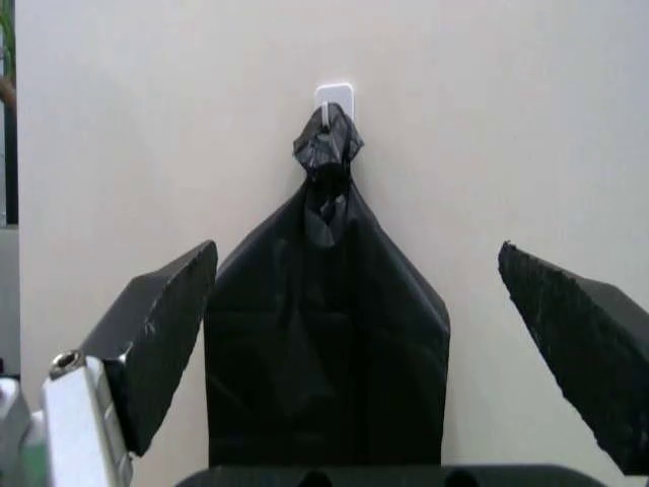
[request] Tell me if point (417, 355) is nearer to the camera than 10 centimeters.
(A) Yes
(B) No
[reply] B
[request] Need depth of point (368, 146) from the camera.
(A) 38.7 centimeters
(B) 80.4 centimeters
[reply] A
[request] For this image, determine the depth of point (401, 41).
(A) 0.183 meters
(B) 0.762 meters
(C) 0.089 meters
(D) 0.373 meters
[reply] D
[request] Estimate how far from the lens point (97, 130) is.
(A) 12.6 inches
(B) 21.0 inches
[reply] B
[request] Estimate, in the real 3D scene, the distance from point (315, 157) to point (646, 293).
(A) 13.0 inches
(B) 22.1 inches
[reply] A
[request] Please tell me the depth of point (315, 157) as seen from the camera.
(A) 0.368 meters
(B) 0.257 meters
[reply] A
